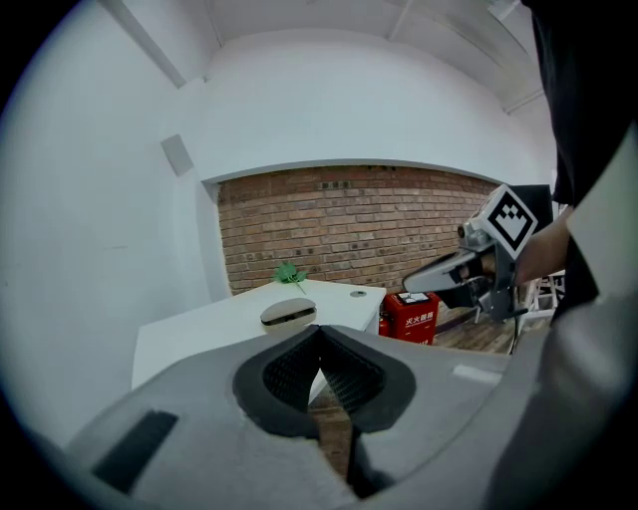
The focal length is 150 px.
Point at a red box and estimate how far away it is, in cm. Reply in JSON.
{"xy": [409, 316], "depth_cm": 83.7}
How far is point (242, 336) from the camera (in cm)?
35.9
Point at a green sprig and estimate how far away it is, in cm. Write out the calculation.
Location: (290, 272)
Edges: (275, 270), (306, 277)
Apparent size = √((306 - 275)² + (277 - 270)²) = 32 px
Real size ≈ 17.6 cm
Depth = focal length · real size / apparent size = 150 · 17.6 / 32 = 82.5 cm
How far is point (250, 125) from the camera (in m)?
0.706
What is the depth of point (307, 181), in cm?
91.7
